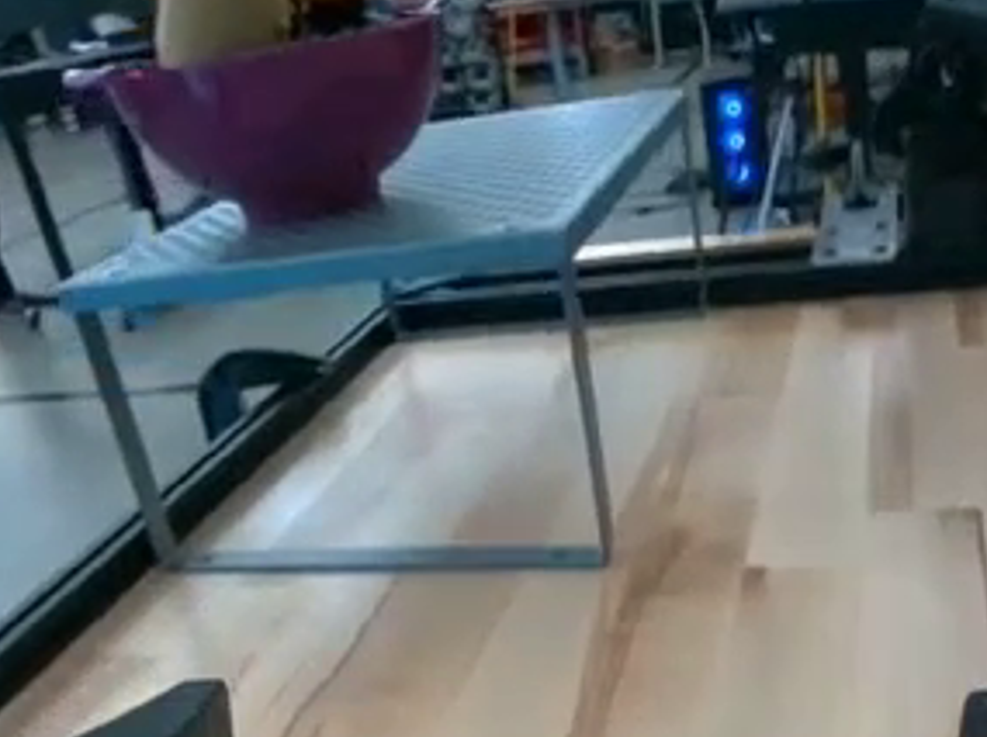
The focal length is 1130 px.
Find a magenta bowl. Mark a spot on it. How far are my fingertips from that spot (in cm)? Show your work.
Where the fingertips would meet: at (602, 732), depth ≈ 11.0 cm
Magenta bowl: at (285, 122), depth ≈ 53.0 cm
Ahead = object depth - fingertip depth = 53.0 - 11.0 = 42.0 cm
Right of the fingertips ≈ -11.1 cm
Down from the fingertips ≈ -21.5 cm
Straight-line distance = sqrt(ahead^2 + right^2 + down^2) = sqrt(42.0^2 + (-11.1)^2 + (-21.5)^2) = 48.5 cm
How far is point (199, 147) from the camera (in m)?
0.538
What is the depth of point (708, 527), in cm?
55.5
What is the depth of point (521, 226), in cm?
49.0
